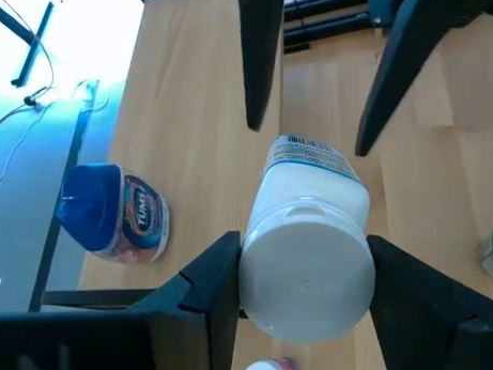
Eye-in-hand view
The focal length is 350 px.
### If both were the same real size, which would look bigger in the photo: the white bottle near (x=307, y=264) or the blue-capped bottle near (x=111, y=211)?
the white bottle

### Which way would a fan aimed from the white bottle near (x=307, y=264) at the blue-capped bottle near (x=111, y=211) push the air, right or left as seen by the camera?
left

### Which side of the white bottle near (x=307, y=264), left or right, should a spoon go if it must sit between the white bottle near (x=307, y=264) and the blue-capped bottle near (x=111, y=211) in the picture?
left

